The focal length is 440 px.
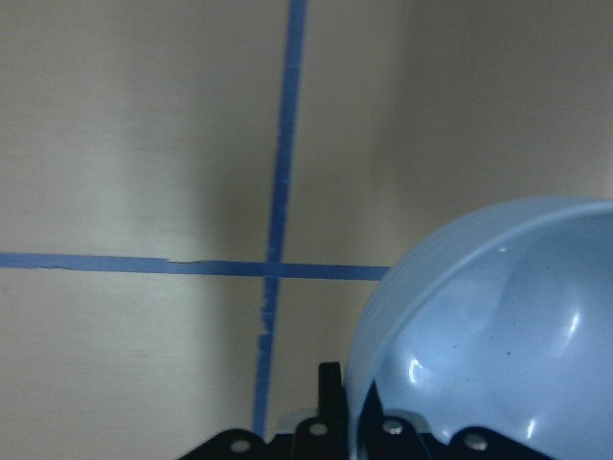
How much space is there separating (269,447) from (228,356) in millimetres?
193

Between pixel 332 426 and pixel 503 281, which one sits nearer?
pixel 332 426

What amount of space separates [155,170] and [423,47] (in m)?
0.166

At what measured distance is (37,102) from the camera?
239 mm

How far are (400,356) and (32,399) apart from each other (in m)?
0.255

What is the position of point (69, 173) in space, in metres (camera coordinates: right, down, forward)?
(-0.136, -0.033, 0.251)

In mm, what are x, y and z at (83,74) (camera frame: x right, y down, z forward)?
(-120, -84, 237)

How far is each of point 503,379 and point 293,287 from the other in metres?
0.136

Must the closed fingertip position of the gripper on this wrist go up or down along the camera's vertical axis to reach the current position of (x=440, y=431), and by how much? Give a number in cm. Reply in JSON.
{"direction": "down", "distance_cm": 2.4}

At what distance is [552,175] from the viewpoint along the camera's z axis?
276 mm

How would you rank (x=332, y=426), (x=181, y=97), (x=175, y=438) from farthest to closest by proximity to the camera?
(x=175, y=438) → (x=181, y=97) → (x=332, y=426)

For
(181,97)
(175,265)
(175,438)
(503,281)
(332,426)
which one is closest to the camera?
(332,426)

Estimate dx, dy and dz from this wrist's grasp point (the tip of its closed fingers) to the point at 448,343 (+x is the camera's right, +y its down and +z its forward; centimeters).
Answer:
(4.5, -1.2, 2.1)

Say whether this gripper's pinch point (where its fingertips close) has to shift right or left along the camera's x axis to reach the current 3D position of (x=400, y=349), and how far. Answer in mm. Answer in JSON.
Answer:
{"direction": "right", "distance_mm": 24}

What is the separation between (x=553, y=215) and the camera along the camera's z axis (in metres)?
0.150

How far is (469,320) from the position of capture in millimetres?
181

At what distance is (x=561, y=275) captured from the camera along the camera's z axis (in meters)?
0.173

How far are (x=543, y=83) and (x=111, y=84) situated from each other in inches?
9.60

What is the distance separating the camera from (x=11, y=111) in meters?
0.239

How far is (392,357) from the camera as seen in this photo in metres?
0.175

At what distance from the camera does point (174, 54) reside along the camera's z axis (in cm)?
23.8

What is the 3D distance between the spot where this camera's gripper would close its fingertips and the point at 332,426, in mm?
47

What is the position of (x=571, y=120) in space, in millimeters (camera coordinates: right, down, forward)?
(157, -67, 266)

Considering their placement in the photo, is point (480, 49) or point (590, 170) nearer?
point (480, 49)

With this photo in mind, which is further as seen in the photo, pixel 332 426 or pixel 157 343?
pixel 157 343

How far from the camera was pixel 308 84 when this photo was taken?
248 millimetres

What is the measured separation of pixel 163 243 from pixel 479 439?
21.2cm
